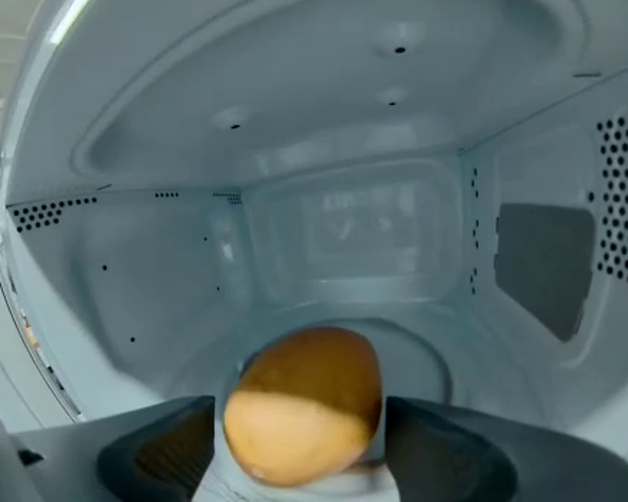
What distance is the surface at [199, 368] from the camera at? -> 17.0 centimeters.
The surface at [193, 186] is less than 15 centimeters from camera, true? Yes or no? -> No
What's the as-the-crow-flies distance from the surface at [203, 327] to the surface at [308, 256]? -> Looks like 16.3 centimeters.
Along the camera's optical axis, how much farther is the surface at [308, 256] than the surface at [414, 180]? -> Around 5.4 centimeters deeper.
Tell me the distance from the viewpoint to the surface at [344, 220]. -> The camera is 27.9 centimeters from the surface at [344, 220].
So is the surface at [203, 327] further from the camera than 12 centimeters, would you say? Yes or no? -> Yes
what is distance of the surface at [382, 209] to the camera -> Estimated at 26.4 centimeters.
